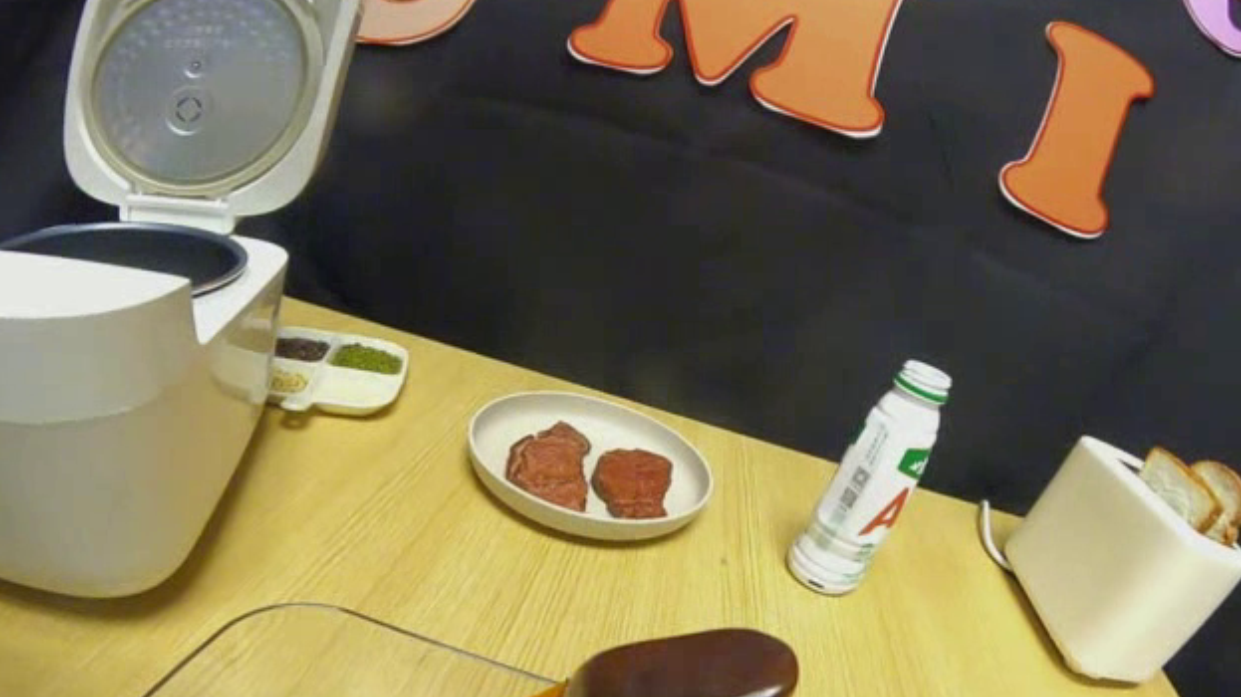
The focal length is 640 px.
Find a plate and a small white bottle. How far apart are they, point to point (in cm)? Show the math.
Plate: at (518, 413), depth: about 58.4 cm
Small white bottle: at (891, 453), depth: about 40.7 cm
Difference in the image plane: about 27.8 cm
Depth difference = 58.4 - 40.7 = 17.7 cm
Straight-line distance = sqrt(difference in the image plane^2 + depth difference^2) = sqrt(27.8^2 + 17.7^2) = 33.0 cm
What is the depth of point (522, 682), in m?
0.303
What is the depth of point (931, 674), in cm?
37.3
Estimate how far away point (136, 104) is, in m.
0.338
